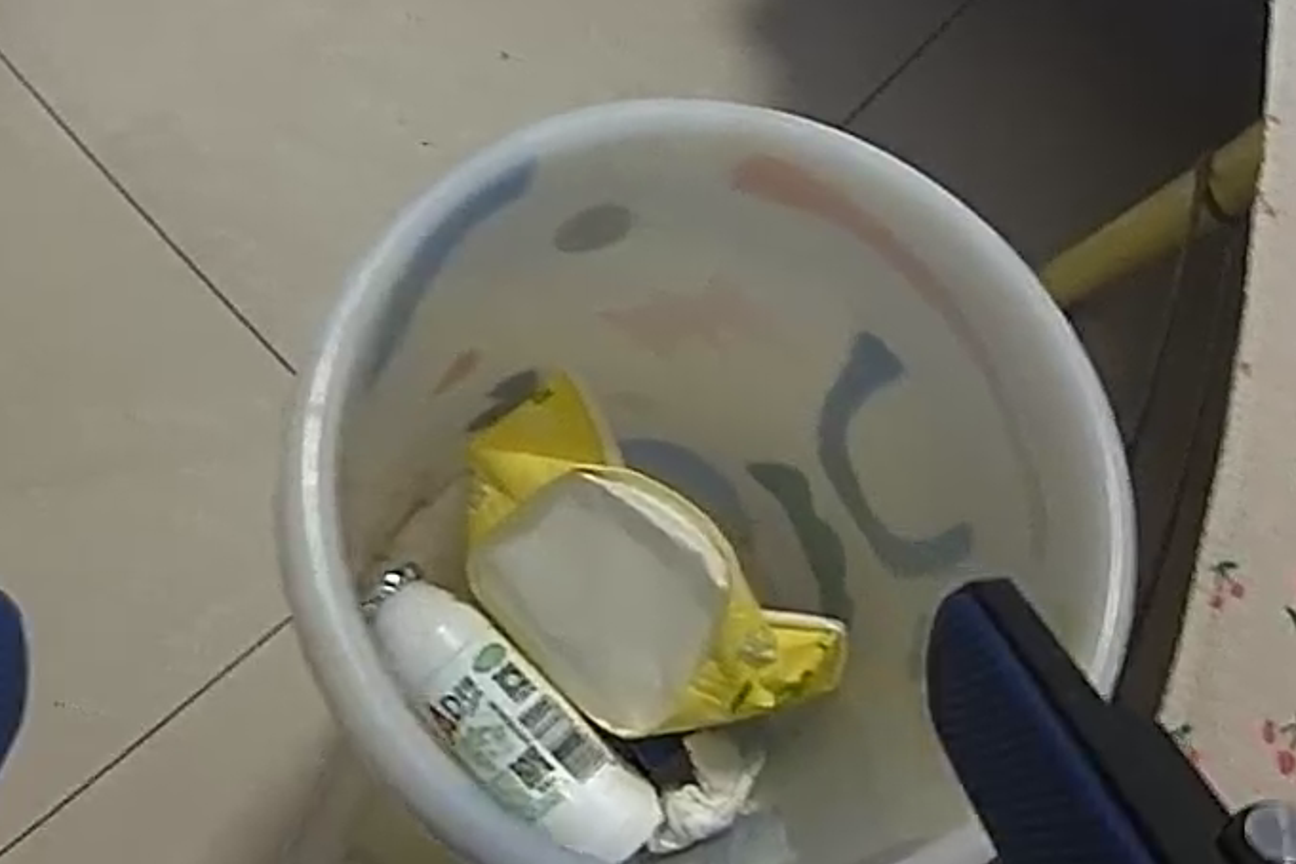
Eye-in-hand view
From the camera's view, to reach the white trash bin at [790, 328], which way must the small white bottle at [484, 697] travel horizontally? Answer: Right
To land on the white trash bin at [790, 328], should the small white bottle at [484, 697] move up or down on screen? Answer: Up
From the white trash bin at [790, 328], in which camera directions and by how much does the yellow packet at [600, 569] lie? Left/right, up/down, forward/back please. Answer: Left: 2 in / down: 3 in / back: 0 in
